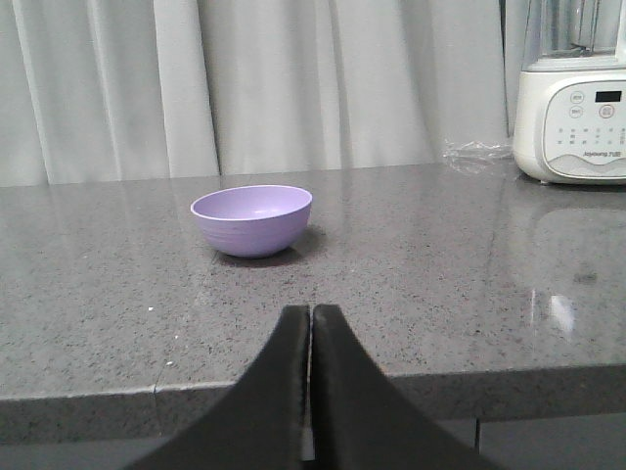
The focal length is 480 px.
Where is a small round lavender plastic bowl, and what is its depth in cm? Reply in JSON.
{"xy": [246, 220], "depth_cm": 47.1}
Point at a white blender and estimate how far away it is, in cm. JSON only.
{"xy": [570, 121], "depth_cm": 66.5}
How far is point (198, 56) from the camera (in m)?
0.860
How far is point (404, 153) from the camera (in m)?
0.936
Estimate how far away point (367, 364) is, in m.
0.089
